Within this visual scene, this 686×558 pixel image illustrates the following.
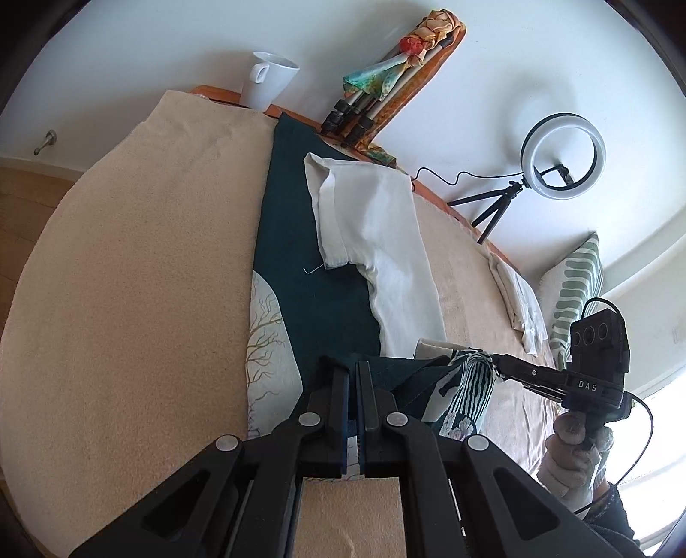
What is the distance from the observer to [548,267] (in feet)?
3.031

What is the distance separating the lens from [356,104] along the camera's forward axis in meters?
0.373

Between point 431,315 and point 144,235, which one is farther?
point 431,315

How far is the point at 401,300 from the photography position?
298mm

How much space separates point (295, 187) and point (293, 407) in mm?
234

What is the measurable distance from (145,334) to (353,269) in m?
0.199

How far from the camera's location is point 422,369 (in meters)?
0.159

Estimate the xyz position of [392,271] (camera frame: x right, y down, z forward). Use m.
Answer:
(0.053, -0.029, 0.302)

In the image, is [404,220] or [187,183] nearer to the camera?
[187,183]

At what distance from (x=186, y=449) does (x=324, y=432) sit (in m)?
0.114

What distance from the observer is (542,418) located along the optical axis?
0.434 meters

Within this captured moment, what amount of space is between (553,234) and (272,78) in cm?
99.6

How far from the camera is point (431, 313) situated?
12.53 inches

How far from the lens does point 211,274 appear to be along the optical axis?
18.5 centimetres

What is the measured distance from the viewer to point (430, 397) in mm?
156

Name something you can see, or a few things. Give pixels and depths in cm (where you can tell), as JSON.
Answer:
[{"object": "white mug", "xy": [267, 80], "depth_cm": 28.6}, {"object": "beige blanket", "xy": [128, 301], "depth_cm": 13.7}, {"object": "striped pillow", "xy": [574, 292]}, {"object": "ring light", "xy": [564, 157]}]

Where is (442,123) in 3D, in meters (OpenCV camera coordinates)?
(0.200, -0.364, 0.439)

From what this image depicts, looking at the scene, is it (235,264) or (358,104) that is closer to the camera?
(235,264)
